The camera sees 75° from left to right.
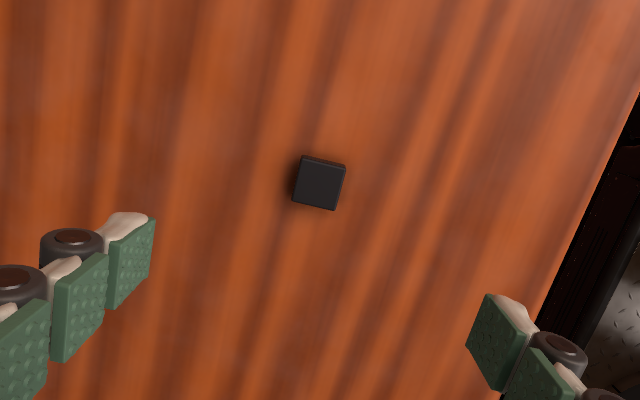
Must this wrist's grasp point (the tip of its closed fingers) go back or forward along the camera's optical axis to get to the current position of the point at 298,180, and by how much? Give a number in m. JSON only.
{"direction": "forward", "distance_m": 0.152}

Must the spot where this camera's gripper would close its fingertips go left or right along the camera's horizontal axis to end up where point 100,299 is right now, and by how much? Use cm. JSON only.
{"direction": "left", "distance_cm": 5.8}

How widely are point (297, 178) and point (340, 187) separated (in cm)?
3.2

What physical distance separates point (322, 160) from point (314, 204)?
0.033m

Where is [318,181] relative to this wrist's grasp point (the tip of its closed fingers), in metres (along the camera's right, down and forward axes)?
(0.000, -0.043, 0.153)

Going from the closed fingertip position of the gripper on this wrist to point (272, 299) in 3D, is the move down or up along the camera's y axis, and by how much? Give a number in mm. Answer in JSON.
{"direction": "down", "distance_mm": 53}

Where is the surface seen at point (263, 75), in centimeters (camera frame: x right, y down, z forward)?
(-4.0, -8.7, 29.2)

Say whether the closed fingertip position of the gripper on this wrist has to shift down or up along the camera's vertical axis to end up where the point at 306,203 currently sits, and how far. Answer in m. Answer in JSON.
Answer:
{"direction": "up", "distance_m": 0.027}

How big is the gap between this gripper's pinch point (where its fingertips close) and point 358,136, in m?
0.177

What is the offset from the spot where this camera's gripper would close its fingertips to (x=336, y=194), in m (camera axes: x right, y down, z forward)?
(0.013, -0.033, 0.155)

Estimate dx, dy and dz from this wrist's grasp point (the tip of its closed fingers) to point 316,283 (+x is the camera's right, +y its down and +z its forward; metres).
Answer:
(-0.002, 0.038, 0.192)

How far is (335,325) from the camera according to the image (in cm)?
35.0

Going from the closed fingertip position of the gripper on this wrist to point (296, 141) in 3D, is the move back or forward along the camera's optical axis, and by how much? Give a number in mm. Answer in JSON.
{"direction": "forward", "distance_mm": 158}

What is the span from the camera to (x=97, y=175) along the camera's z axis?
0.314m

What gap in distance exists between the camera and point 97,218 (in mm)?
324

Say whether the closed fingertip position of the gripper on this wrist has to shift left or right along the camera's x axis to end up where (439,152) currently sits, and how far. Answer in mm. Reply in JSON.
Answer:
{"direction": "right", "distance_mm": 89}

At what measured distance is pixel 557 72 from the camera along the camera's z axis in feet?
0.950

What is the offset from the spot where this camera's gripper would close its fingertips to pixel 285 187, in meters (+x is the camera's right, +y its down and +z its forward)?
(-0.025, -0.039, 0.169)

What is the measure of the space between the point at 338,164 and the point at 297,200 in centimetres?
4.0

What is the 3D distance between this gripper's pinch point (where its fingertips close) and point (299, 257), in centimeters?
18.7
